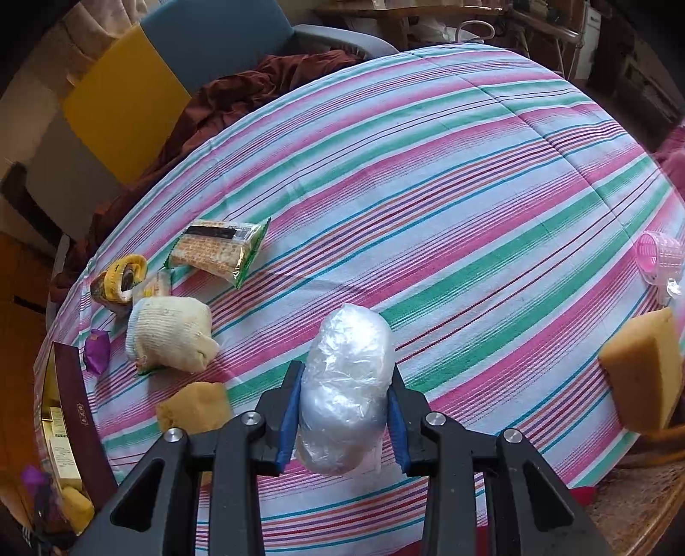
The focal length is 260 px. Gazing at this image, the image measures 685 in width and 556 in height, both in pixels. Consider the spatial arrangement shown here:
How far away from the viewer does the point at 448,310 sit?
0.508 feet

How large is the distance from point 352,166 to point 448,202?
0.294 feet

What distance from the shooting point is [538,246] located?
0.491 feet

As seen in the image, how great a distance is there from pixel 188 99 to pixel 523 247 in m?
0.904

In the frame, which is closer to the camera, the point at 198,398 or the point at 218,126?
the point at 198,398

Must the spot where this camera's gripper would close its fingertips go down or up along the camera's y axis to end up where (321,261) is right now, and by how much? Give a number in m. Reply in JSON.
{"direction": "up", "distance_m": 0.064}

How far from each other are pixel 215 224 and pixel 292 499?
0.744 feet

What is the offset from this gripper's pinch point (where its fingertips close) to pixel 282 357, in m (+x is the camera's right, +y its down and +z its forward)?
(-0.041, 0.003, 0.045)

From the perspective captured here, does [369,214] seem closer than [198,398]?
No

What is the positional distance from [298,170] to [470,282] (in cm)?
18.2

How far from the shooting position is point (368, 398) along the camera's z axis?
0.312ft

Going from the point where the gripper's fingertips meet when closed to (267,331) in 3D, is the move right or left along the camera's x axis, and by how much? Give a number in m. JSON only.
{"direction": "left", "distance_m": 0.054}

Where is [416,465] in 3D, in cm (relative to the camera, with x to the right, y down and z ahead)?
(2.2, 4.8, 6.4)

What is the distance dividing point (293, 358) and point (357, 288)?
63 millimetres

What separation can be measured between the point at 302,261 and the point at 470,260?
4.74 inches

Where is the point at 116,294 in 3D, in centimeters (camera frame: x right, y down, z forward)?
(-24.0, -0.5, 20.5)

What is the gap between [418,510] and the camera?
0.393 ft

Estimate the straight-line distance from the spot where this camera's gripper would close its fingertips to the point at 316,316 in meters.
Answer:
0.058

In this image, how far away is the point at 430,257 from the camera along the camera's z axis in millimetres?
169

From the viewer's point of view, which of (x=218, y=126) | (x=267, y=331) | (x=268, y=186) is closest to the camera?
(x=267, y=331)

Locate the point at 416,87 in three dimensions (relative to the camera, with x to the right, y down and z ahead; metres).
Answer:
(0.090, -0.257, 0.231)

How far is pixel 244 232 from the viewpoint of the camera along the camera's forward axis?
7.49 inches

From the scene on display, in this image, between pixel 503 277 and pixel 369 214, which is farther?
pixel 369 214

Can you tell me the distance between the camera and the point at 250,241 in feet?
0.622

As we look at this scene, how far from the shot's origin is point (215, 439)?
69mm

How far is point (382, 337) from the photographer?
0.114 meters

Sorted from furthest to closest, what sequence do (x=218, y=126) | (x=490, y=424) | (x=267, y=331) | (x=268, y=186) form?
(x=218, y=126) → (x=268, y=186) → (x=267, y=331) → (x=490, y=424)
